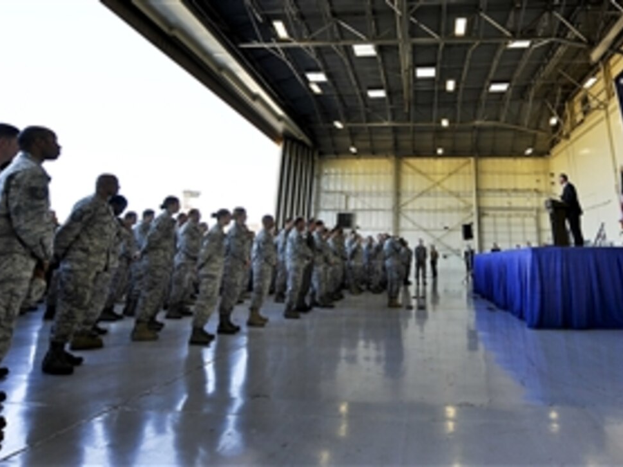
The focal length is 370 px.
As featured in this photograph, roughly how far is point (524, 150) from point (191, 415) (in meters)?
18.1

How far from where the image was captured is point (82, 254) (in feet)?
8.57

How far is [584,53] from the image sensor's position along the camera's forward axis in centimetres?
1016

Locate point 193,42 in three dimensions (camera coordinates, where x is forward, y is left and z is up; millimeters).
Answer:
(8932, 2830, 4600)

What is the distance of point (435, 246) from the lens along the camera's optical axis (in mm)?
16433

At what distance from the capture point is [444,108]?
13.3 meters

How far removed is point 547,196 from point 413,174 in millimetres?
5663

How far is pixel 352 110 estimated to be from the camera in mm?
14123

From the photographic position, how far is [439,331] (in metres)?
3.95

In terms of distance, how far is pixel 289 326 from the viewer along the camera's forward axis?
4.26 m

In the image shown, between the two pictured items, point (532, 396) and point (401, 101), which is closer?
point (532, 396)

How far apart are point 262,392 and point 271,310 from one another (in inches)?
155

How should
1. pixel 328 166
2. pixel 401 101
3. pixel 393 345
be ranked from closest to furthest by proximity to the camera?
pixel 393 345 → pixel 401 101 → pixel 328 166

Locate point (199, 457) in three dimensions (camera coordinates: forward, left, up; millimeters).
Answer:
(1314, 396, -791)

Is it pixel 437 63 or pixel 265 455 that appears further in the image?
pixel 437 63

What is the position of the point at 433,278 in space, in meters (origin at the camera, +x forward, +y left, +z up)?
(13.98, -4.61, -1.70)

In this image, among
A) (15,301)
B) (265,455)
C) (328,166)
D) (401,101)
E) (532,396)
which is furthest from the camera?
(328,166)

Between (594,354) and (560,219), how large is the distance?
2.35 meters

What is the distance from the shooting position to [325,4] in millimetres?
8170

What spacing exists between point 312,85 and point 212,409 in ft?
38.1

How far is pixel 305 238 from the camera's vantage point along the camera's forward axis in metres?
5.27

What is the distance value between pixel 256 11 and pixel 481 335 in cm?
813

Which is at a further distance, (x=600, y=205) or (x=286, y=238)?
(x=600, y=205)
